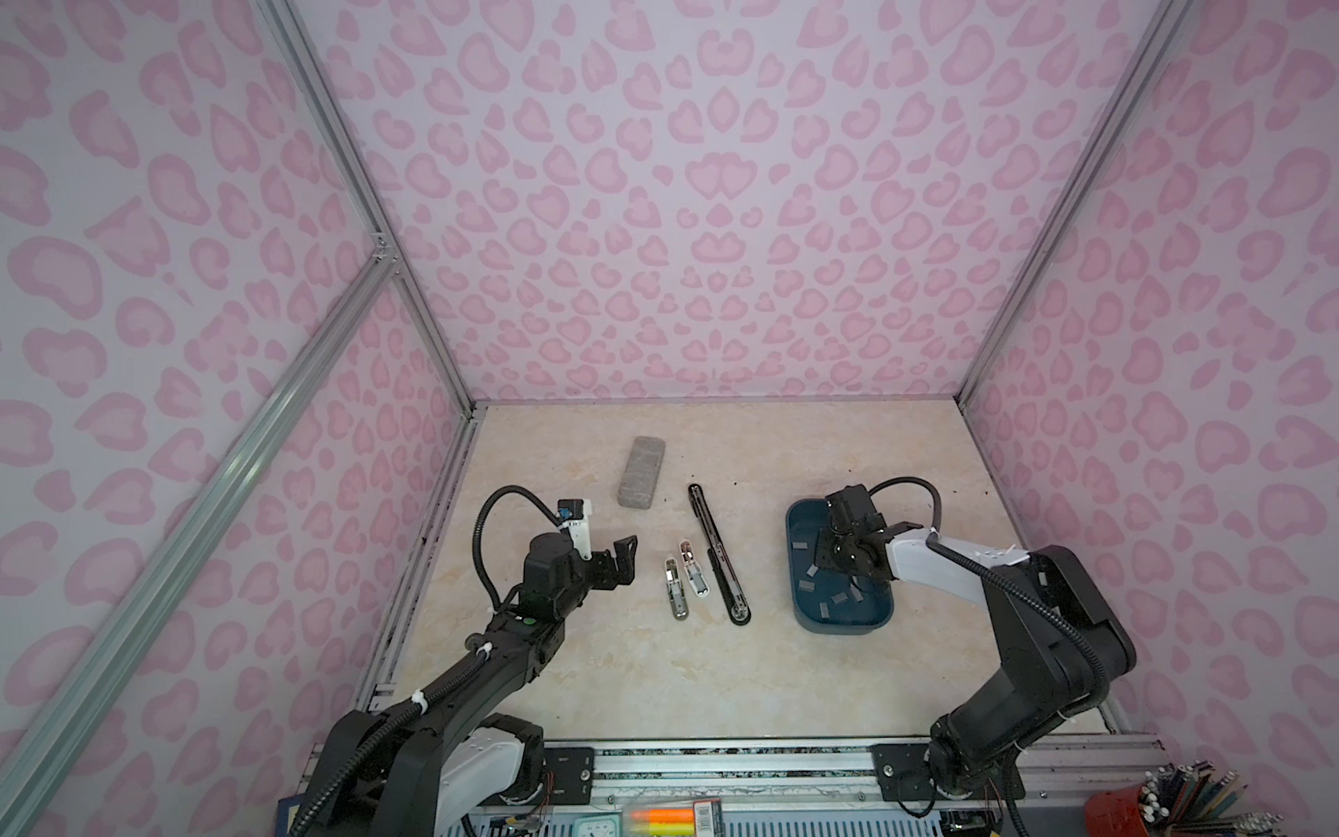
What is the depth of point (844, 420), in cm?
120.8
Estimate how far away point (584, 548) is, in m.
0.774
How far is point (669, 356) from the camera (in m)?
1.177
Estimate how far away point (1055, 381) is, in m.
0.988
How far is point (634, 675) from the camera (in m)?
0.842
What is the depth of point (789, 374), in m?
1.216
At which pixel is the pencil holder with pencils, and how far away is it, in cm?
(1185, 798), 62.4 cm
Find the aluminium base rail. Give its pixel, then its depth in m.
(1056, 768), 0.760 m
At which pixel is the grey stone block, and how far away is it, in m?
(638, 483), 1.050 m
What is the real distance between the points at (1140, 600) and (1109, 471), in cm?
20.6
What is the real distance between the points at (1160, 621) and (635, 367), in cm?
102.3
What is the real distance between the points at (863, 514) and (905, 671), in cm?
29.0
